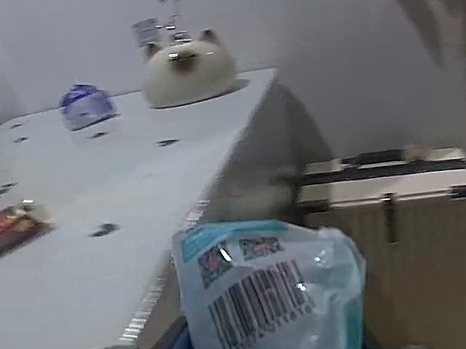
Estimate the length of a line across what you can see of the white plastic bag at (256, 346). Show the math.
True size ≈ 3.8 cm
Edge pixels: (193, 346), (361, 346)
Size in the image = 361 - 193 = 168 px
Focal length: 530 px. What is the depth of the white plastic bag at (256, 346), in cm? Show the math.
Depth = focal length · true size / size in the image = 530 · 3.8 / 168 = 12.0 cm
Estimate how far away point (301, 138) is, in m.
1.154
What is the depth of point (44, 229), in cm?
54.5
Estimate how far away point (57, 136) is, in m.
0.944
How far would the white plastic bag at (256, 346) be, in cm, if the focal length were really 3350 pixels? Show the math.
Depth = focal length · true size / size in the image = 3350 · 3.8 / 168 = 75.8 cm
